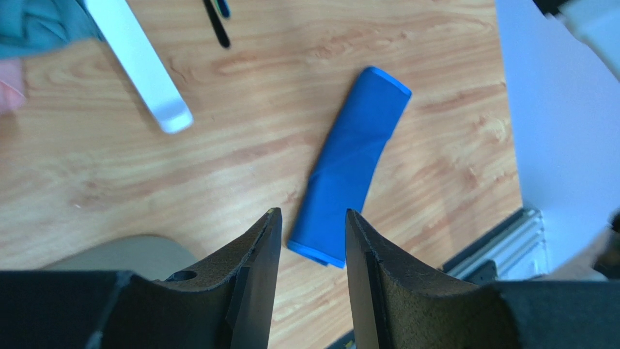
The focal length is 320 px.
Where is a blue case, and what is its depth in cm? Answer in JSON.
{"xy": [371, 112], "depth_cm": 39.9}
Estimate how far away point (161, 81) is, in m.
0.272
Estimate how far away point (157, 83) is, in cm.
27.1
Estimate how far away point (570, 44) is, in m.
0.529
